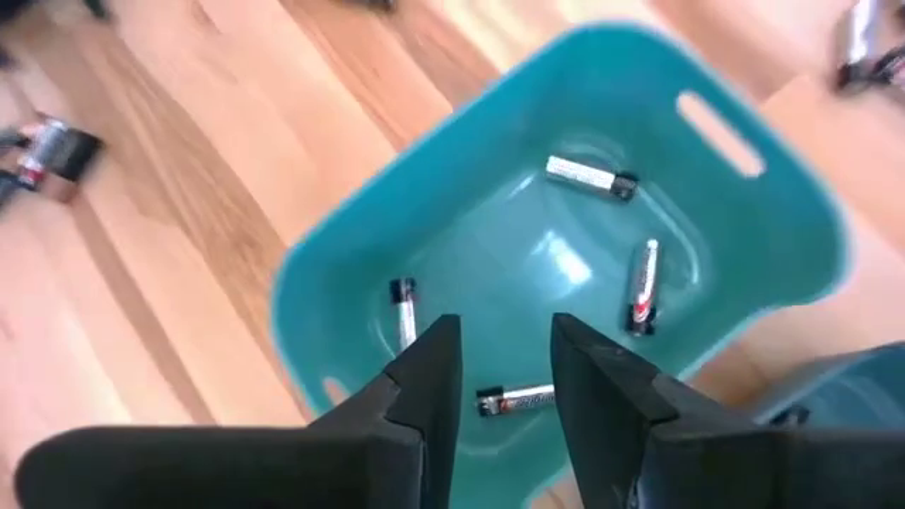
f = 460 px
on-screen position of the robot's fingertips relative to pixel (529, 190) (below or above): below
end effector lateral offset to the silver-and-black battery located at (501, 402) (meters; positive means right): 0.013
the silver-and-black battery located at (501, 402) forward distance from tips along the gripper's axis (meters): 0.097
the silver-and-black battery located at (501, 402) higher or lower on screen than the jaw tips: lower
